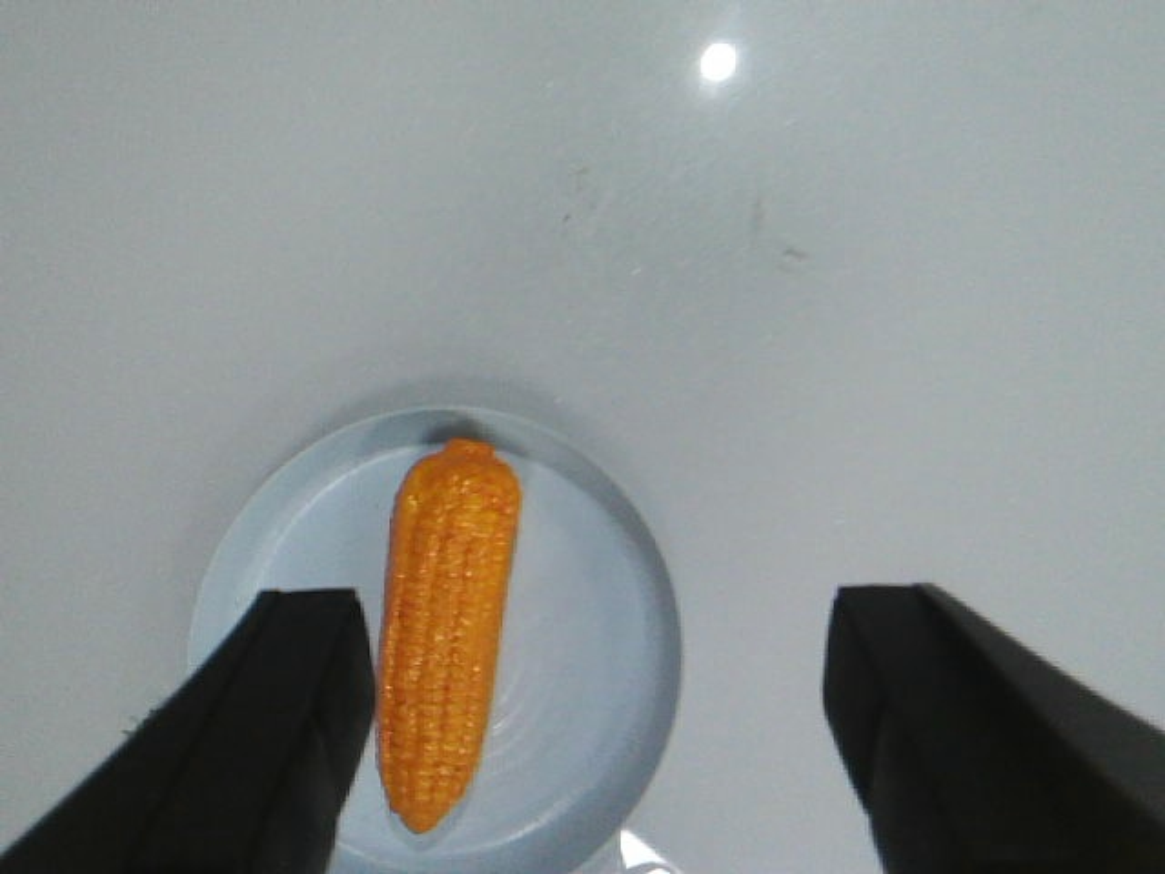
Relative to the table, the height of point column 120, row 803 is 28.0cm.
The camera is 35.6cm above the table.
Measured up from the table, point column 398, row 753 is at 3.5cm.
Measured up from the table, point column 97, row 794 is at 28.0cm.
